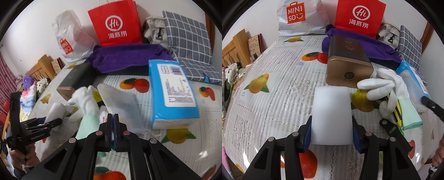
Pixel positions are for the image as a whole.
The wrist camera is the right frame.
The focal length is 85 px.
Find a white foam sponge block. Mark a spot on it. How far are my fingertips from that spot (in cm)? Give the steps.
Where the fingertips would meet: pixel (331, 118), depth ~ 13.1 cm
White foam sponge block: pixel (331, 113), depth ~ 9.9 cm
Forward = object depth - fingertip depth = 9.9 - 13.1 = -3.2 cm
Right of the fingertips ~ 0.0 cm
Down from the fingertips ~ -1.4 cm
Straight-line distance = sqrt(forward**2 + right**2 + down**2) = sqrt((-3.2)**2 + 0.0**2 + (-1.4)**2) = 3.5 cm
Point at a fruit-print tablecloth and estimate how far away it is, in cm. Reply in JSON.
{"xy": [270, 96], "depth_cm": 13.8}
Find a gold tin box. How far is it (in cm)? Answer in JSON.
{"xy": [346, 65], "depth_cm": 12.8}
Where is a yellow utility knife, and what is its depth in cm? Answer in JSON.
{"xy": [397, 112], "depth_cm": 12.1}
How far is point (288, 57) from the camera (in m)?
0.208
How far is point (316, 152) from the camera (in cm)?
10.4
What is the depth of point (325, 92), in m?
0.115
